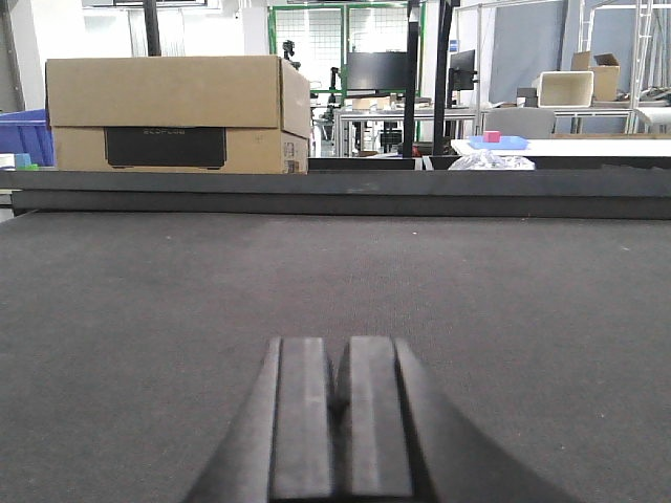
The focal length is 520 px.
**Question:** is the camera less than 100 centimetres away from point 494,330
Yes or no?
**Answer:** Yes

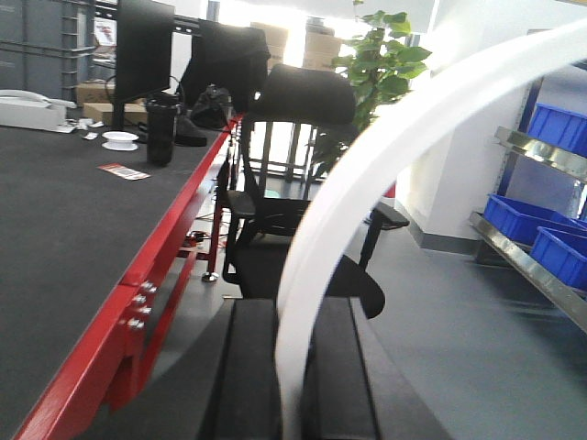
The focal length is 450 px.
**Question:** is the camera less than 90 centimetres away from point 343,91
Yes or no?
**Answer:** No

